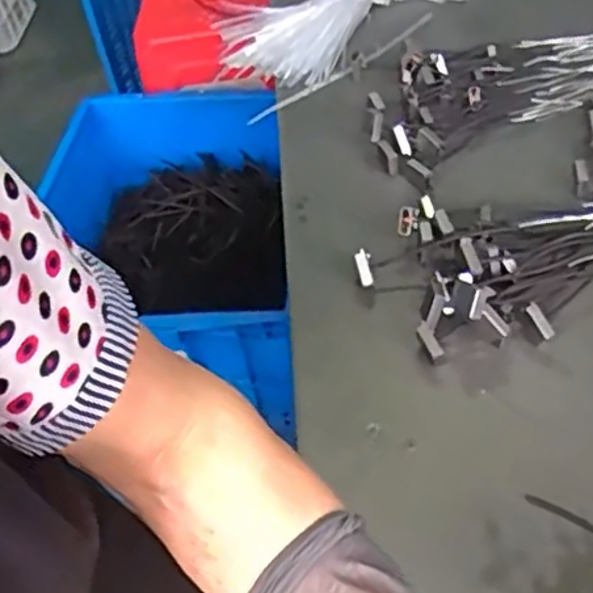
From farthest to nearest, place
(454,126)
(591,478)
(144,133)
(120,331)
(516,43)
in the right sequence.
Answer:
(144,133) > (516,43) > (454,126) > (591,478) > (120,331)

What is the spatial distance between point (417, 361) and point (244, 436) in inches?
12.51

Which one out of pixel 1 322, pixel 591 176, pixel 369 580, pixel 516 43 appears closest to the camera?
pixel 1 322

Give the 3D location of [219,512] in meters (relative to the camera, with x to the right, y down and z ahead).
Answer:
(-0.038, 0.108, 0.401)

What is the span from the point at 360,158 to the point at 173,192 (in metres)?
0.584

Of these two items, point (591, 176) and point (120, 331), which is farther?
point (591, 176)

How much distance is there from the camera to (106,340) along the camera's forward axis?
33.3 cm

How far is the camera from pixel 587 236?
28.17 inches

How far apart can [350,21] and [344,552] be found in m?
0.832

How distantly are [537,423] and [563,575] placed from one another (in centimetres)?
12.4

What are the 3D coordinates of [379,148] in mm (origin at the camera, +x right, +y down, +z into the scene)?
(95, -168, 862)

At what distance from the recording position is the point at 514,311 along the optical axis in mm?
680

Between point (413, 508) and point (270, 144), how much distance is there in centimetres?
87.1

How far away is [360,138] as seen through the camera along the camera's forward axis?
0.884 meters

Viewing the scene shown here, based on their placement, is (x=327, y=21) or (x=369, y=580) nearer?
(x=369, y=580)

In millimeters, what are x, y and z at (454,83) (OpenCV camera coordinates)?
(197, -266, 934)

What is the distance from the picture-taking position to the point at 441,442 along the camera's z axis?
632 mm

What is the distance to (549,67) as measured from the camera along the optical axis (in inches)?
37.36

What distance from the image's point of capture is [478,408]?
0.650 meters

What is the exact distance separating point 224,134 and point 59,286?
1.097m

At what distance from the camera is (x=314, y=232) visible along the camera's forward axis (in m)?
0.839

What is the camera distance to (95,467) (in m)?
0.392

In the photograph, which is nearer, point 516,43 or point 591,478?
point 591,478
